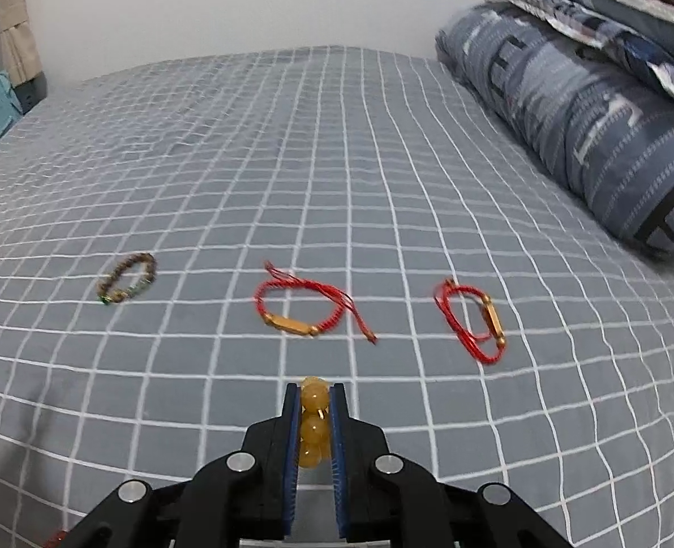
What is the distance between the camera and the spot at (331, 347)? (in centimetres)
25.0 centimetres
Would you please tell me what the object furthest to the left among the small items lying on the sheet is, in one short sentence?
It is a brown and green beaded bracelet.
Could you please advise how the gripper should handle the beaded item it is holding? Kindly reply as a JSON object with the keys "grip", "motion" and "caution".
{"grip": "firm enough to stop the smooth beads slipping, but gentle", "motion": "lift and move slowly, then lower it before opening the jaws", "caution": "avoid pulling or snagging it, as a strung item could break"}
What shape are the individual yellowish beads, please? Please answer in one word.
Round
From the camera's point of view, is the grey checked bed sheet at pixel (309, 168) more than 71 centimetres away? Answer yes or no.
No
